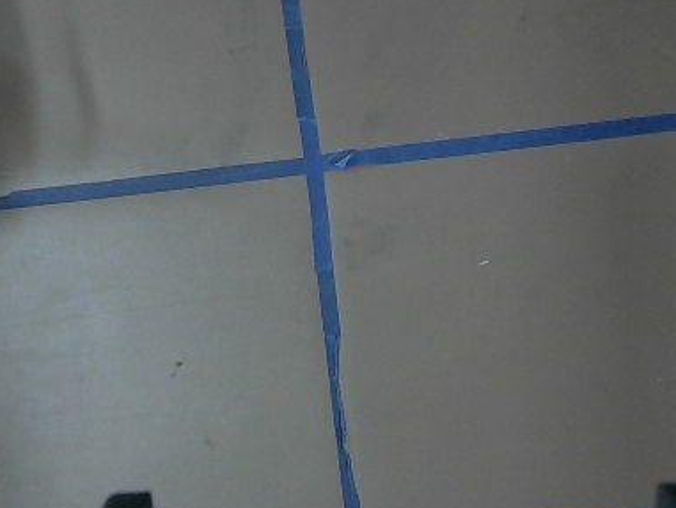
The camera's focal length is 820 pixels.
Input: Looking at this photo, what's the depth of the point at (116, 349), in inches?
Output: Around 19.4 inches.
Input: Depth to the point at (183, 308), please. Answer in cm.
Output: Somewhere near 48.4 centimeters.
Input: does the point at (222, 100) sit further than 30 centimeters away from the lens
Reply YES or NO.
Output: YES
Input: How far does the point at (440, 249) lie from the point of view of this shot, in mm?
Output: Approximately 470 millimeters.
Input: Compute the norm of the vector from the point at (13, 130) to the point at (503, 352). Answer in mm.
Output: Estimated: 307 millimeters.
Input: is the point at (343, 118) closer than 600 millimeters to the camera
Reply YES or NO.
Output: YES
